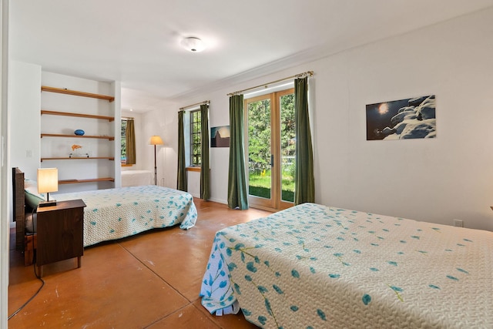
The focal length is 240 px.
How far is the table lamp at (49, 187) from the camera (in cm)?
235.5
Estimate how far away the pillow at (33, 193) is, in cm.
269.9
